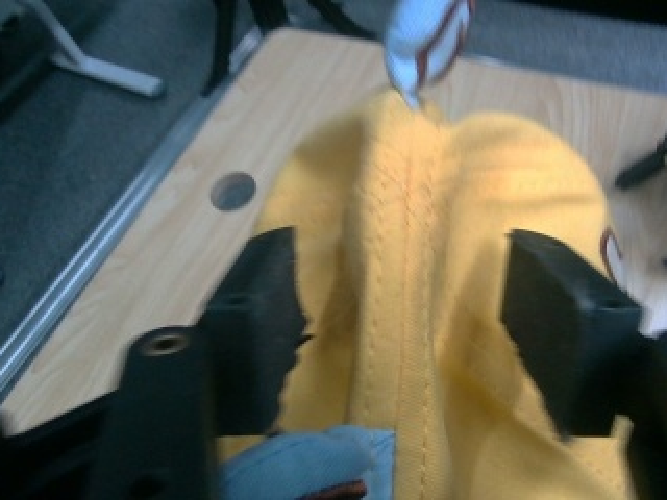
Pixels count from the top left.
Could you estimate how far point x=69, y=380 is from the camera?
Point x=69, y=380 appears at a camera distance of 413 mm.
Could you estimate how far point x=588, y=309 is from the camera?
Point x=588, y=309 appears at a camera distance of 70 mm.
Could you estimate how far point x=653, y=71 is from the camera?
Point x=653, y=71 appears at a camera distance of 1198 mm.
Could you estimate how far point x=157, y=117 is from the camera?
Point x=157, y=117 appears at a camera distance of 1437 mm.
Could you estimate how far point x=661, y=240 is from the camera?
Point x=661, y=240 appears at a camera distance of 376 mm.
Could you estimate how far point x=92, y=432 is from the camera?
Point x=92, y=432 appears at a camera distance of 70 mm.
